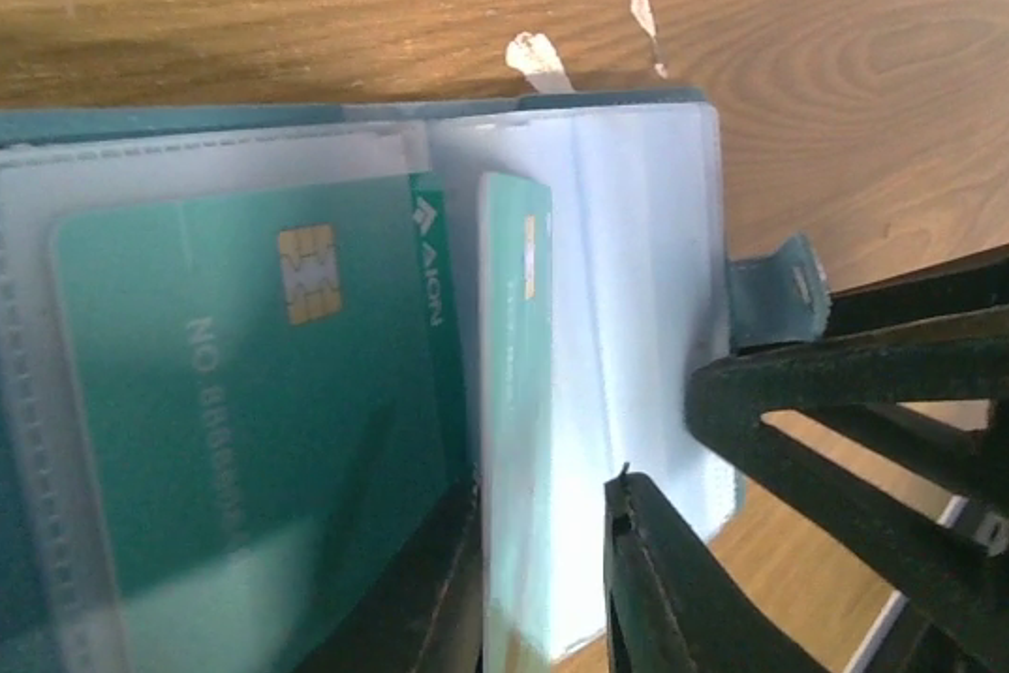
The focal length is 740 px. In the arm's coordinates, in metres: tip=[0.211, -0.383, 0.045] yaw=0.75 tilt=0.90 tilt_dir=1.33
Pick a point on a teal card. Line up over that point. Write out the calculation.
Teal card: pixel (263, 337)
Where the gripper would land: (430, 483)
Offset right in the image ≈ -0.026 m
Offset up in the image ≈ 0.025 m
Image right, in the arm's axes = (cos(yaw), sin(yaw)) = (cos(0.75), sin(0.75)) = (0.732, 0.682)
Image up, in the arm's axes = (-sin(yaw), cos(yaw)) = (-0.682, 0.732)
Move = offset right · image right + offset up · image up = -0.026 · (0.732, 0.682) + 0.025 · (-0.682, 0.732) = (-0.036, 0.001) m
Target = tip + move = (0.211, -0.383) + (-0.036, 0.001) = (0.175, -0.382) m
Length of the move = √((-0.036)² + 0.001²) = 0.036 m
Already lined up (within 0.02 m)? 0.036 ≥ 0.02, so no
